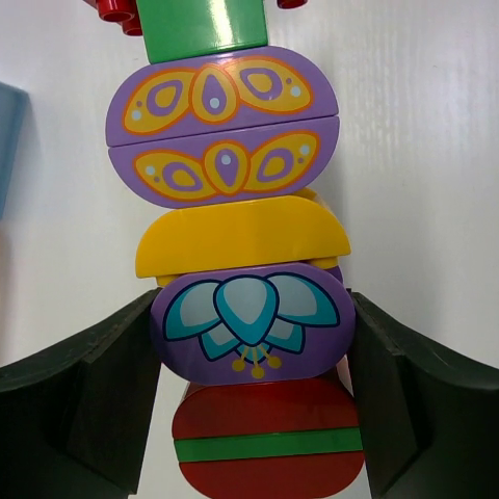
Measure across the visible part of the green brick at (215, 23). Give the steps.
Physical span ≈ 3.2 cm
Endpoints: (144, 32), (264, 17)
Apparent span = √((264 - 144)² + (32 - 17)²) = 121 px
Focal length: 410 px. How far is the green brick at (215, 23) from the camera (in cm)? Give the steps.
Distance from the camera = focal length × physical span / apparent span = 410 × 3.2 / 121 = 10.8 cm
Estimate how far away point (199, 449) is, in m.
0.125
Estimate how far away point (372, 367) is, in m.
0.103
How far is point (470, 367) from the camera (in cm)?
7.7
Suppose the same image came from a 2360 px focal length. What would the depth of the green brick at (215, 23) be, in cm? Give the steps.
Distance from the camera = focal length × physical span / apparent span = 2360 × 3.2 / 121 = 62.4 cm
